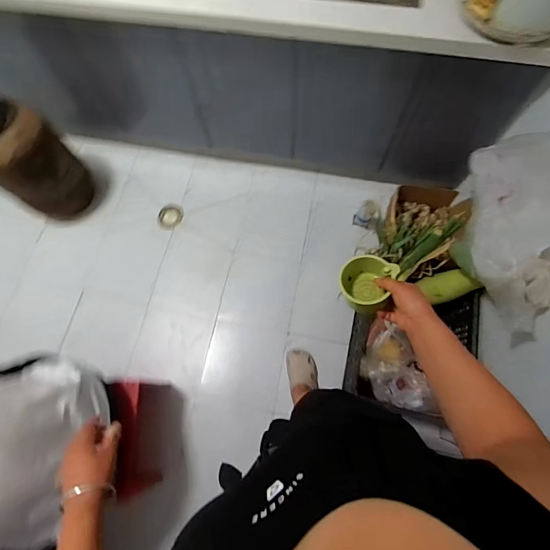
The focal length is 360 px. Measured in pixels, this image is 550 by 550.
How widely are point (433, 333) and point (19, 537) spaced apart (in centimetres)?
91.1

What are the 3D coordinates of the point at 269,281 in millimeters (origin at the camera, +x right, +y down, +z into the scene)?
(-24, 23, 1581)

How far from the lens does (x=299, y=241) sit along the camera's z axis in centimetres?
164.0

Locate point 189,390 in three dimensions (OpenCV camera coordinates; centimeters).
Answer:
(-34.0, 45.7, 148.7)

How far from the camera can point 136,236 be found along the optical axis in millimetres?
1677

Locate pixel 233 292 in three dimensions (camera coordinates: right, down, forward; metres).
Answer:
(-0.178, 0.072, 1.576)

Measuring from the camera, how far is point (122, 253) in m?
1.649

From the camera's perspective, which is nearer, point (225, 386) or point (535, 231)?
point (535, 231)

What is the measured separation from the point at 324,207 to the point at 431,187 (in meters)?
0.457

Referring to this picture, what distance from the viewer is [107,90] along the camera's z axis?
1.618m

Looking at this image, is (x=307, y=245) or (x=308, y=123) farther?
(x=307, y=245)

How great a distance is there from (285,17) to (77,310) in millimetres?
1410

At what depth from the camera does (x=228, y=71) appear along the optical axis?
4.374 ft

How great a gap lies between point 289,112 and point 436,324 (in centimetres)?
114.8

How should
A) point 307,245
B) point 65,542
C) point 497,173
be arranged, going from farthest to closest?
point 307,245 > point 497,173 > point 65,542

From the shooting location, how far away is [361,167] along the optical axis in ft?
5.136

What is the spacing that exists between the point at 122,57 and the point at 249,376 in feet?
4.857

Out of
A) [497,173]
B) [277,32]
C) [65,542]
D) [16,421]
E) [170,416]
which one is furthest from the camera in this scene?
[170,416]

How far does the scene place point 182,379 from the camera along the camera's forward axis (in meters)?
1.498

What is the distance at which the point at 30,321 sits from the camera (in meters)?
1.563

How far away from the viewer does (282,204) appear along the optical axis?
168.7 centimetres

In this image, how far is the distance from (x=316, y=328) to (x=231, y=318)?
1.191 ft

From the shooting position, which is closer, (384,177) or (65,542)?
(65,542)
